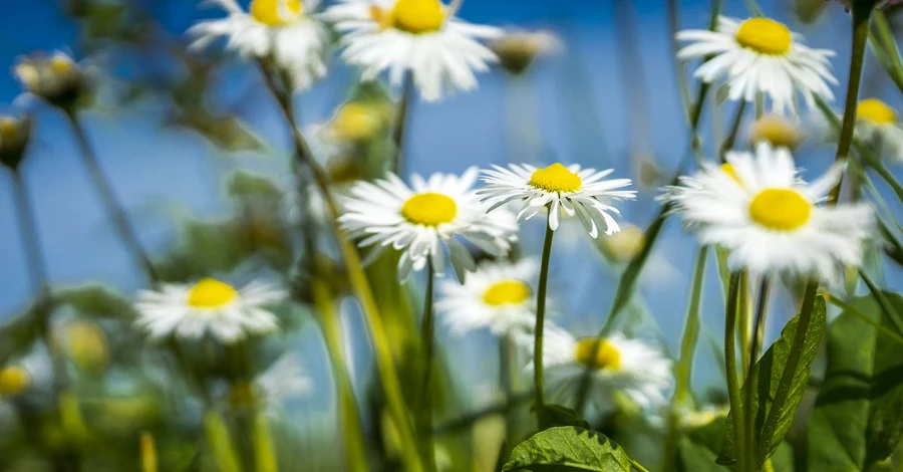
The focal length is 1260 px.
Q: Check the length of the daisy flower at (773, 215). Give it in cm. Number only.
A: 2.5
Q: Between the green leaf at (771, 383) and the yellow pollen disc at (780, 209), which is at greater depth?
A: green leaf
Q: What is the direct line distance between the green leaf at (771, 383) and the yellow pollen disc at (780, 209) (cm)? Number only.
A: 3.5
